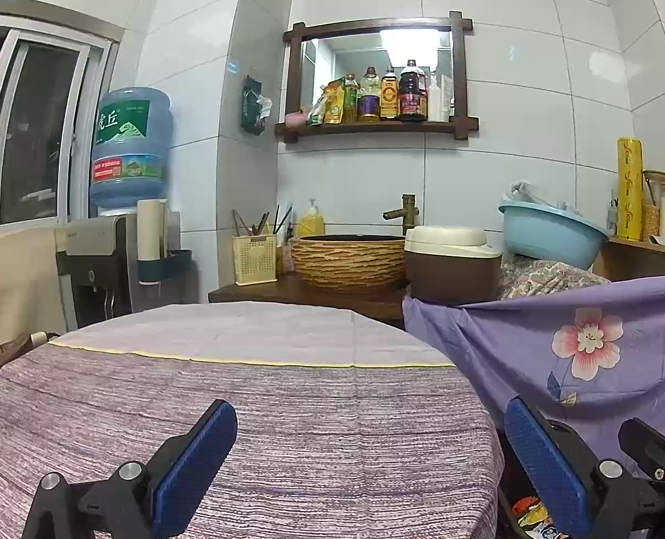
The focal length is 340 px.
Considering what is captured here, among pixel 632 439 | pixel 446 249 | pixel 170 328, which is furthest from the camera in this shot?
pixel 446 249

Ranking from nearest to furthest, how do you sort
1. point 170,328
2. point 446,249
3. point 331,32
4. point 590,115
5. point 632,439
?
point 632,439
point 170,328
point 446,249
point 590,115
point 331,32

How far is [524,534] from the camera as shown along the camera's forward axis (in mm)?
275

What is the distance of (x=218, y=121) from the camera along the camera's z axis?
0.955 metres

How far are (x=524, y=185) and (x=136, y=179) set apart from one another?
1.149 metres

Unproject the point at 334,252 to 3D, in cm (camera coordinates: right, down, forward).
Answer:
(0.4, -4.3, 86.8)

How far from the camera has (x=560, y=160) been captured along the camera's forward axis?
3.310 ft

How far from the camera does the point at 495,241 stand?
3.722ft

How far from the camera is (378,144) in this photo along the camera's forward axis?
1.215 m

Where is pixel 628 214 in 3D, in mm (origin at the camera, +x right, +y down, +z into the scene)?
(958, -218, 775)

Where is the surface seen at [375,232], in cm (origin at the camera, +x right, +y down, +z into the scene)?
(16.2, -14.1, 126.4)

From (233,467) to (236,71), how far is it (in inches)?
45.34

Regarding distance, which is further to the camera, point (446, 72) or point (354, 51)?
point (354, 51)

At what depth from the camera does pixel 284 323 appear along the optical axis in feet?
2.119

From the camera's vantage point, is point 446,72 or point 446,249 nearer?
point 446,249

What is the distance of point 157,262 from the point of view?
0.853 meters

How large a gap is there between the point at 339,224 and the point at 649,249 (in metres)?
1.101

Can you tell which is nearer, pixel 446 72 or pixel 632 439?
pixel 632 439

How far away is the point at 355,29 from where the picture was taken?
44.59 inches

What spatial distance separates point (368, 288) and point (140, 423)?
0.684 meters

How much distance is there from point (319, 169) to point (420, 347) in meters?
0.953

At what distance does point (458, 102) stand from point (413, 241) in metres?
0.679

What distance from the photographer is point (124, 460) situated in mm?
237
